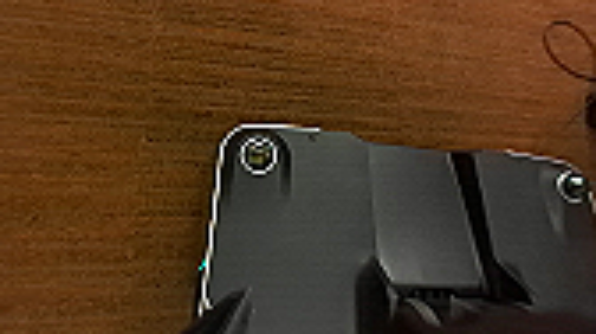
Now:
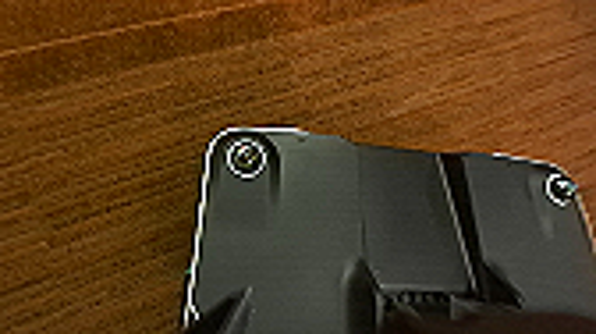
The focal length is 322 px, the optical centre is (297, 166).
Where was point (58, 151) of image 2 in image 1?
[146, 66]
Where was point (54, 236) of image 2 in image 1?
[118, 134]
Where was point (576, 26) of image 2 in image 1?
out of view
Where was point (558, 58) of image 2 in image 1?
out of view
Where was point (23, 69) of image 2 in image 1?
out of view
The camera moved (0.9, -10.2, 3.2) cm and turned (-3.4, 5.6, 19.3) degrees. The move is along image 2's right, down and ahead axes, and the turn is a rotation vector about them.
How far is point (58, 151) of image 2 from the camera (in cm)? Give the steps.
Same point in image 1: (146, 66)
Lens distortion: small
Without the rotation = (146, 66) rotated by (3.4, -5.6, -19.3) degrees = (73, 104)
Shift in y = 104 − 151 = -47 px
Pixels from centre = 104 − 166 = -62 px
Depth = (focal length × move down − pixels from centre × move ahead) ÷ shift = (322 × (-10.2) − (-62) × 3.2) ÷ (-47) = (-3284.4 − (-198.4)) ÷ (-47) = -3086 ÷ (-47) = 65.7 cm
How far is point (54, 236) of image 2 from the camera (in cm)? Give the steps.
Same point in image 1: (118, 134)
Lens distortion: small
Without the rotation = (118, 134) rotated by (3.4, -5.6, -19.3) degrees = (70, 183)
Shift in y = 183 − 236 = -53 px
Pixels from centre = 183 − 166 = 17 px
Depth = (focal length × move down − pixels from centre × move ahead) ÷ shift = (322 × (-10.2) − 17 × 3.2) ÷ (-53) = (-3284.4 − 54.4) ÷ (-53) = -3338.8 ÷ (-53) = 63.0 cm
